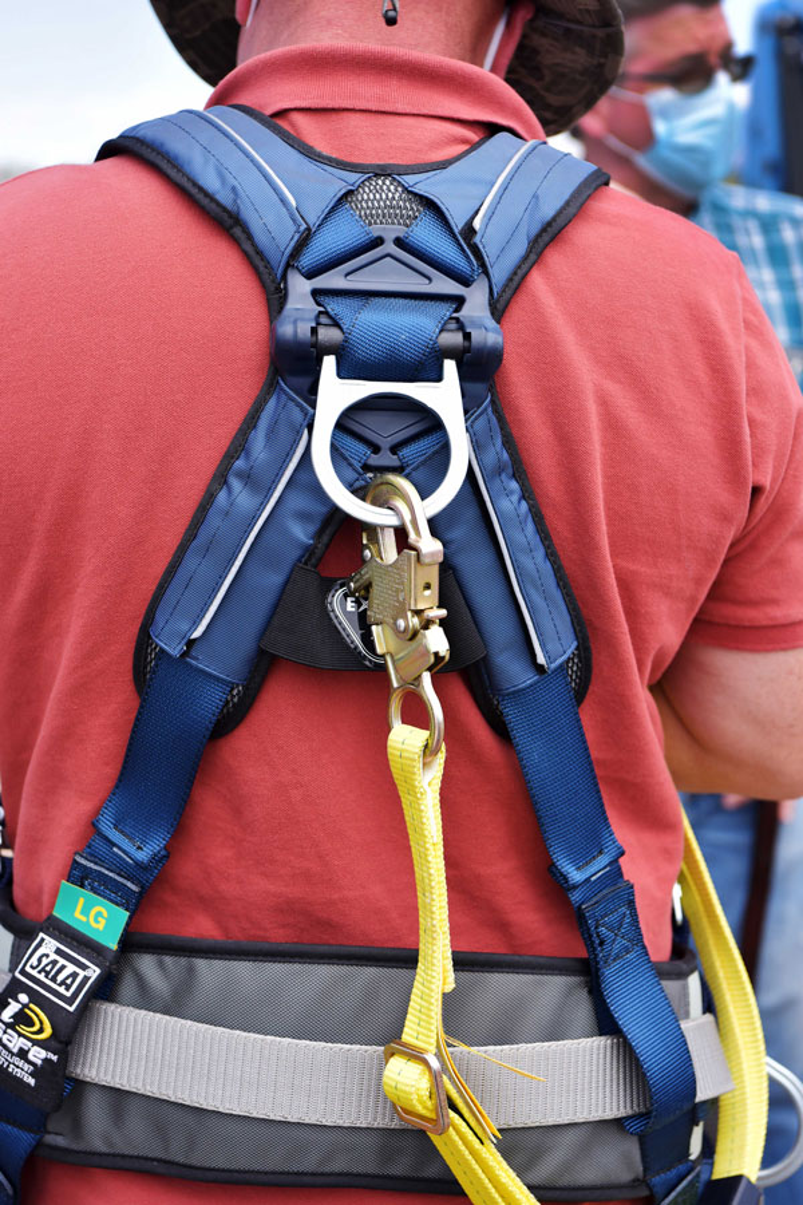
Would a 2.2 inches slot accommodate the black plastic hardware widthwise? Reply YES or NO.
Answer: NO
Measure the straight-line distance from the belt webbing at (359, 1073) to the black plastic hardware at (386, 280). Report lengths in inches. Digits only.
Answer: 14.5
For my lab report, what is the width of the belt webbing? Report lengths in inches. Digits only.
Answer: 1.5
